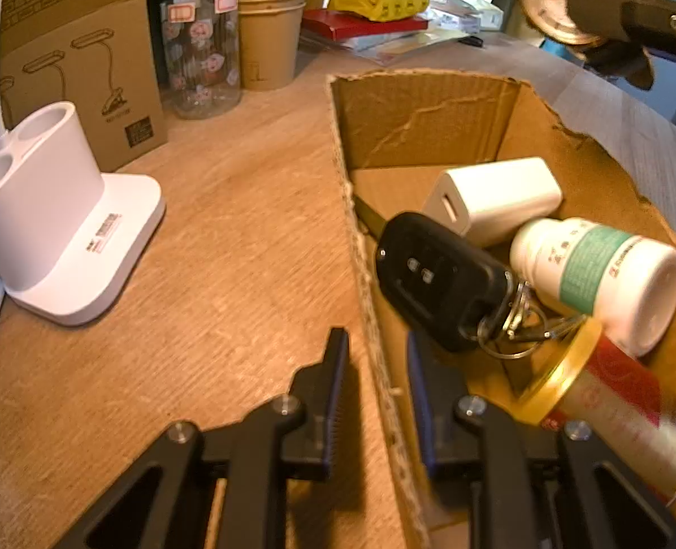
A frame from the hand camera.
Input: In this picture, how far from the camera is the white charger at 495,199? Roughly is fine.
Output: 13cm.
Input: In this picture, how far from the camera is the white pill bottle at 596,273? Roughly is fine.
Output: 9cm.
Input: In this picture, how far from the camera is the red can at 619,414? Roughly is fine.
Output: 7cm.
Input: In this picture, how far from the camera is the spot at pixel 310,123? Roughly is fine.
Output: 25cm.
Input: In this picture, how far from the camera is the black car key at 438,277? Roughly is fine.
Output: 12cm.
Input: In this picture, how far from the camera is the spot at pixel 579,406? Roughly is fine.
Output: 7cm.
